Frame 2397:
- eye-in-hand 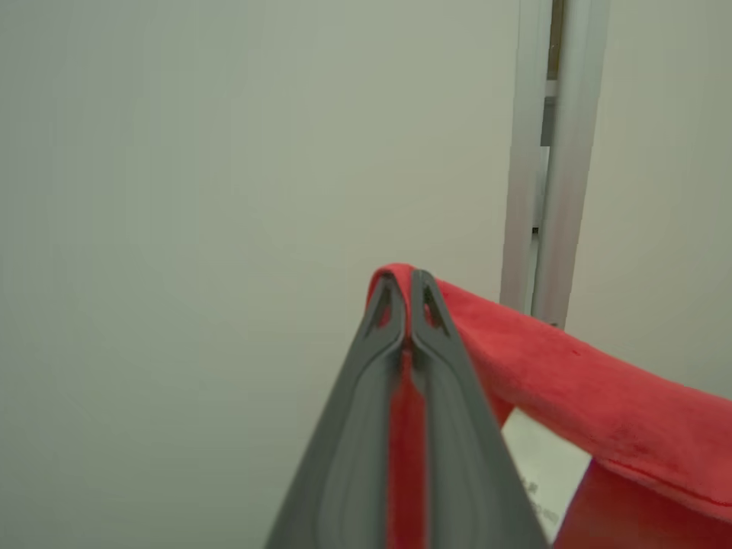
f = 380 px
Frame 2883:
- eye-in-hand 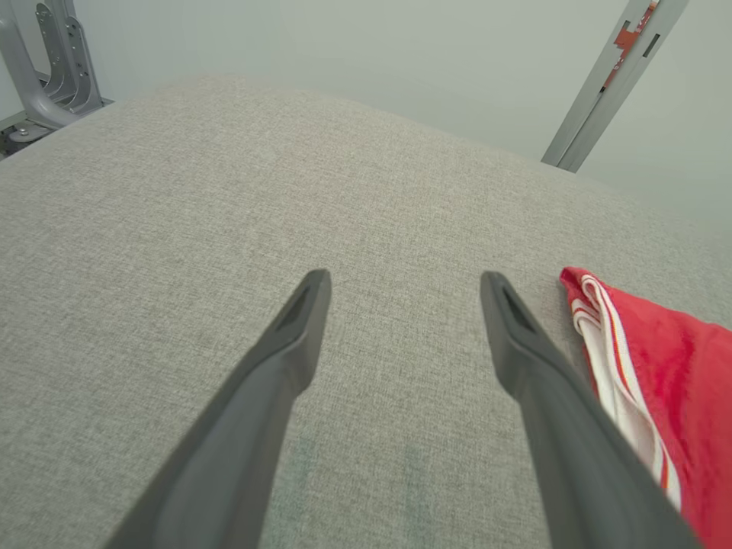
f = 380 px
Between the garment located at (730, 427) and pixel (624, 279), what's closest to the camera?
the garment located at (730, 427)
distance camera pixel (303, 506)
14.9 centimetres
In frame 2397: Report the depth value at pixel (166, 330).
40.2 centimetres
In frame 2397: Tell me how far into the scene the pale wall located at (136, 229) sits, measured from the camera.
36.2 centimetres
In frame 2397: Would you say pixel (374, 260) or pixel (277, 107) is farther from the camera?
pixel (374, 260)
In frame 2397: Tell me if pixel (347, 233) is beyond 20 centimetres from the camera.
yes
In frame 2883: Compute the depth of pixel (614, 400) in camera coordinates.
17.8 centimetres
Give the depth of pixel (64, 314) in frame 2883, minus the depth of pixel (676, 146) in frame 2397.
-14.8 centimetres
